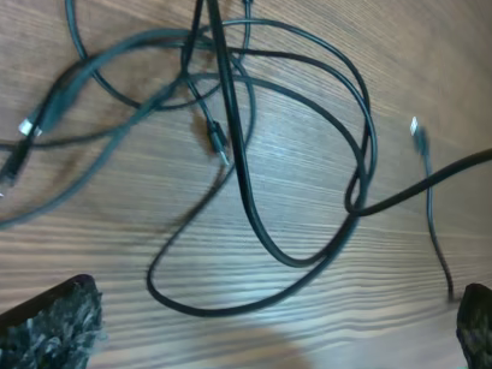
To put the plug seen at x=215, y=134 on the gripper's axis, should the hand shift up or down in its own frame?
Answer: Down
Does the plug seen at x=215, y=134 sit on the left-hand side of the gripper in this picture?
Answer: Yes
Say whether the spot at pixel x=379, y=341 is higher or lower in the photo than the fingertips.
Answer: Lower
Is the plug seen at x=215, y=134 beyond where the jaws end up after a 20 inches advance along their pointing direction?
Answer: No
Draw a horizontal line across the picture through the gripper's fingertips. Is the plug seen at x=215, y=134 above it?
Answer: Yes
